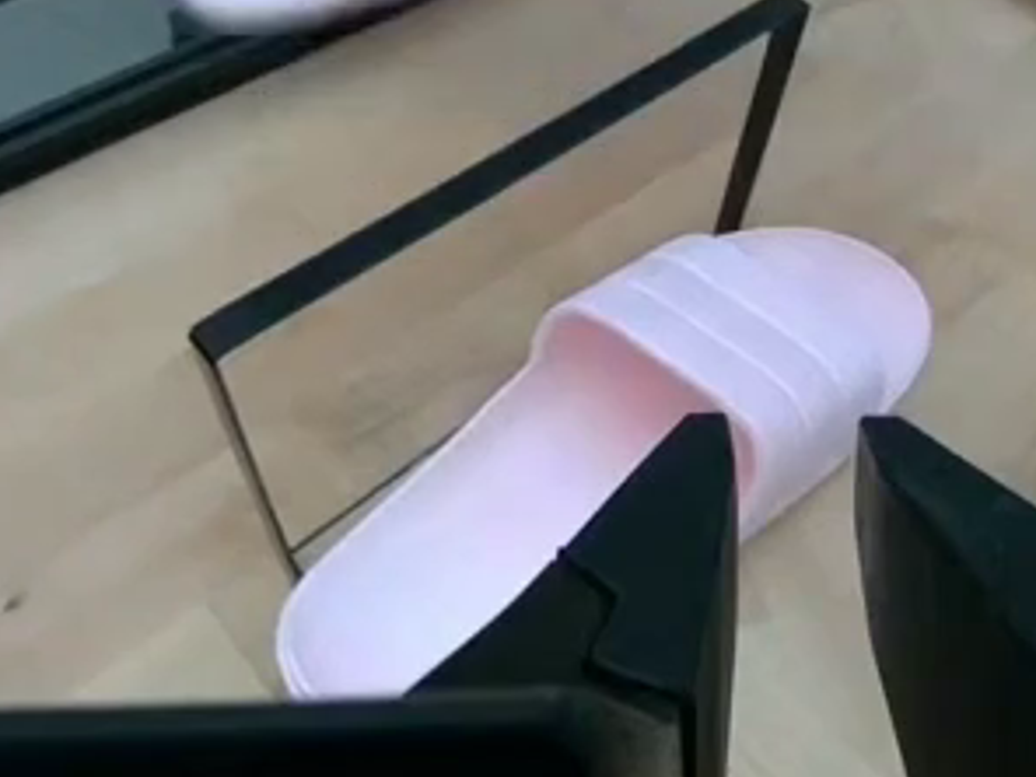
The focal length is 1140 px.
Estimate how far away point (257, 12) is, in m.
0.48
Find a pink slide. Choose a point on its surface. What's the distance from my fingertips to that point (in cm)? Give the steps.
Where the fingertips would meet: at (796, 455), depth ~ 11.0 cm
Pink slide: at (764, 327), depth ~ 36.6 cm
Forward = object depth - fingertip depth = 36.6 - 11.0 = 25.6 cm
Right of the fingertips ~ 1.4 cm
Down from the fingertips ~ 0.4 cm
Straight-line distance = sqrt(forward**2 + right**2 + down**2) = sqrt(25.6**2 + 1.4**2 + 0.4**2) = 25.6 cm
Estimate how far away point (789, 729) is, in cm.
34.8
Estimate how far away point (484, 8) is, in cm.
58.1
